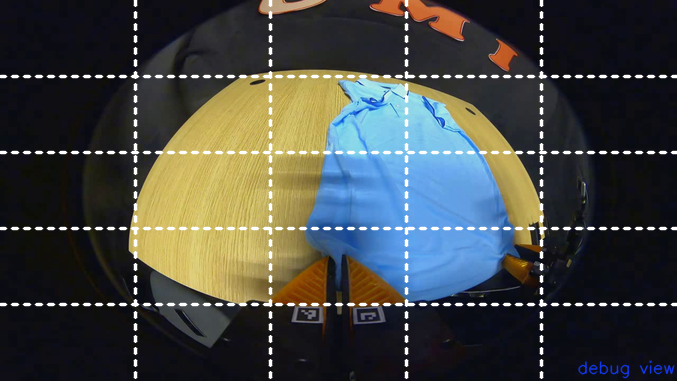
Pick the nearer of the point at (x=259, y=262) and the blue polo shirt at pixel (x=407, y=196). the point at (x=259, y=262)
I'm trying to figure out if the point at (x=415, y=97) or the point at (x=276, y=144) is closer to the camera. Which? the point at (x=276, y=144)
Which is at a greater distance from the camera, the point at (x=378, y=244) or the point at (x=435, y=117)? the point at (x=435, y=117)
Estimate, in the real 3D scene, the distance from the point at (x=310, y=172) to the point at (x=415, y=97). 478 mm
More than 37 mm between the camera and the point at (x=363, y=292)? yes
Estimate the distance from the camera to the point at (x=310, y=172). 232 mm
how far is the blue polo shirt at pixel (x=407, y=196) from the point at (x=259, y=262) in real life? 212 mm
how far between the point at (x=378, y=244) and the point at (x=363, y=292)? 99 mm
